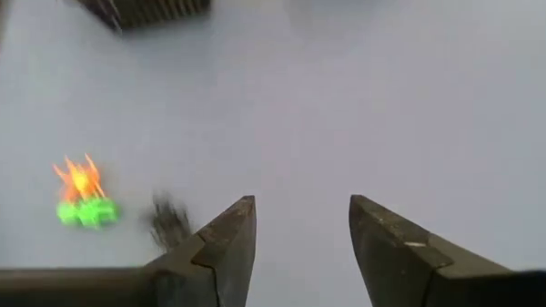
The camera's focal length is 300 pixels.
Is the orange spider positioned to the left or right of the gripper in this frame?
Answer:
left
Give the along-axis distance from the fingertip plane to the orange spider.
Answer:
0.091 meters
